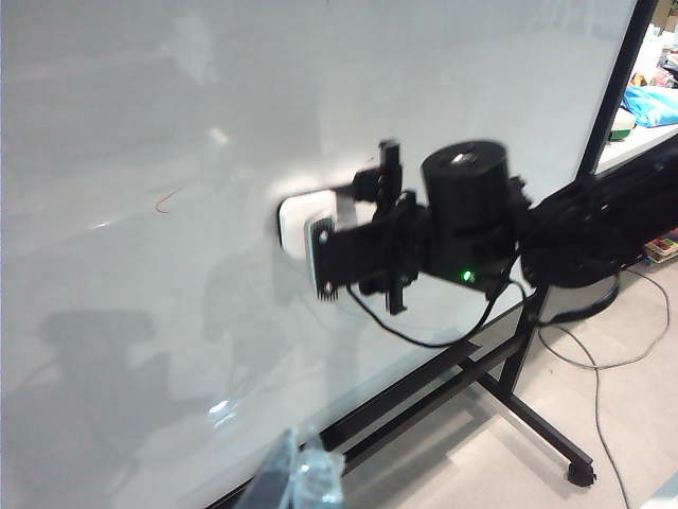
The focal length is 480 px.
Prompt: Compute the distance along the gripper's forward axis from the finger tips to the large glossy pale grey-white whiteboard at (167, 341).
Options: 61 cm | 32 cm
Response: 32 cm

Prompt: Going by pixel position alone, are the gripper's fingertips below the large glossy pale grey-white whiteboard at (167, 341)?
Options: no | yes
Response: yes

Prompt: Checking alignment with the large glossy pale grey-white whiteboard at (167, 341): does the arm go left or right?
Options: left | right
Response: left

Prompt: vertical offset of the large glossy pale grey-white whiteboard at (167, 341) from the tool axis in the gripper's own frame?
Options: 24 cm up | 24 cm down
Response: 24 cm down

